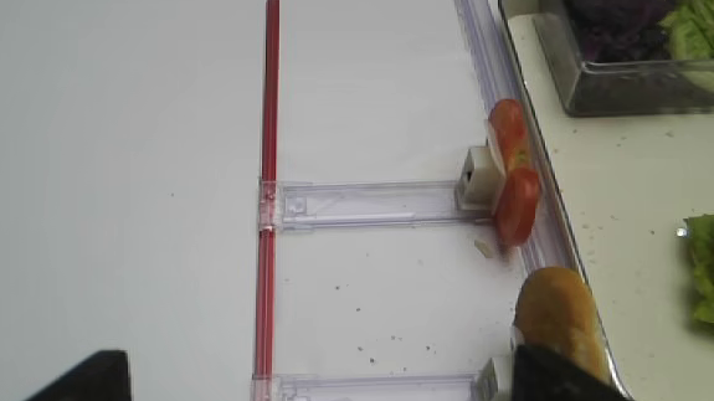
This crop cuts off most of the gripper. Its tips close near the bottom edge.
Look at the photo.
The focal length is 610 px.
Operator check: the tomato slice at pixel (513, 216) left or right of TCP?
Right
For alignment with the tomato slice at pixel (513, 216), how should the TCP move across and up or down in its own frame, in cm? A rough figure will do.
11 centimeters to the right, then 4 centimeters down
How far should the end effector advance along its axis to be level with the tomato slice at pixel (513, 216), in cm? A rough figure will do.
23 centimeters
